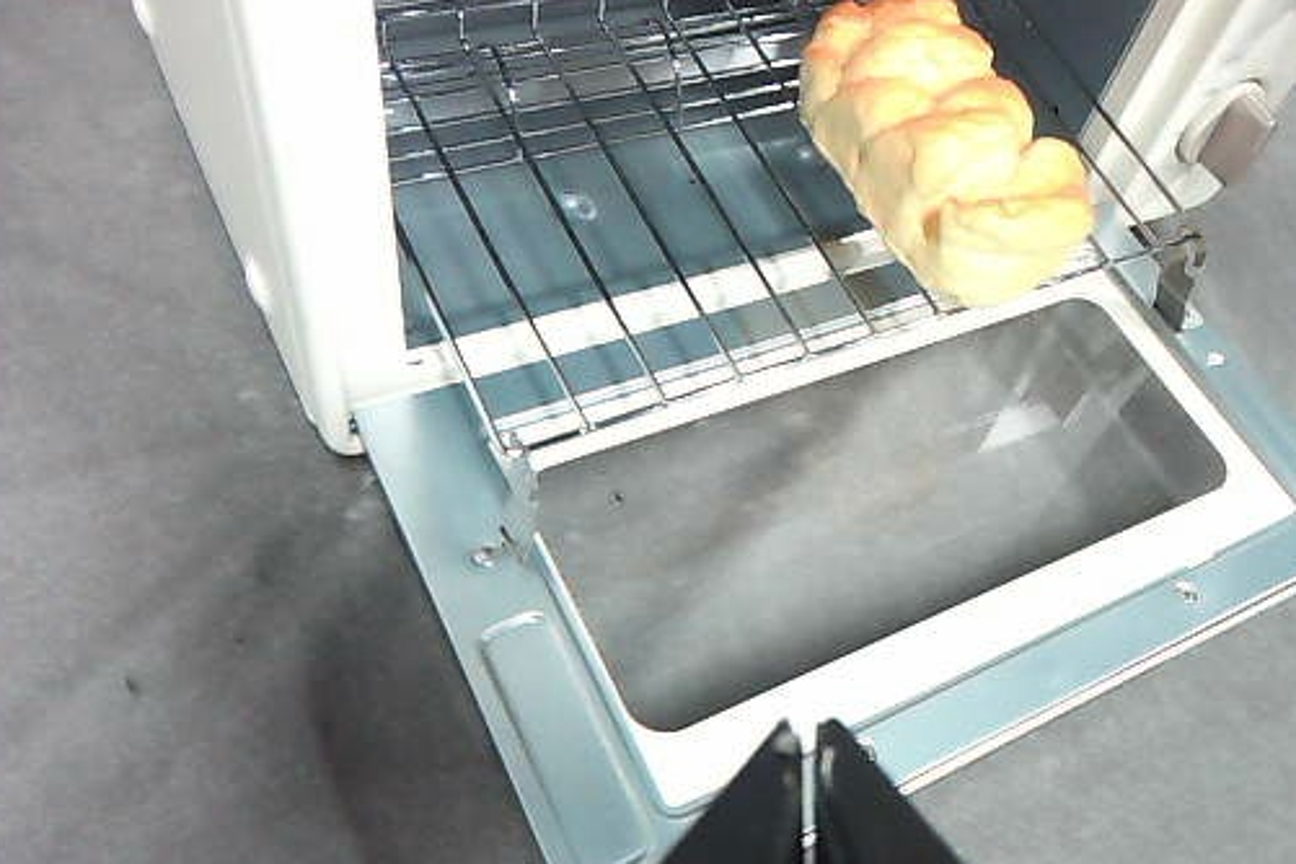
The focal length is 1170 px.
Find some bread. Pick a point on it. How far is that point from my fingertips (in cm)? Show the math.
Where the fingertips would meet: at (810, 712), depth ≈ 13.3 cm
Bread: at (979, 203), depth ≈ 33.4 cm
Ahead = object depth - fingertip depth = 33.4 - 13.3 = 20.1 cm
Right of the fingertips ≈ 4.8 cm
Down from the fingertips ≈ -10.4 cm
Straight-line distance = √(ahead² + right² + down²) = √(20.1² + 4.8² + (-10.4)²) = 23.1 cm
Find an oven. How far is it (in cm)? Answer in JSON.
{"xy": [725, 485], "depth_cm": 39.6}
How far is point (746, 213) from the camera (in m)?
0.427
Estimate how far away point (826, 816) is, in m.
0.096
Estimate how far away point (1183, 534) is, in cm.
38.2
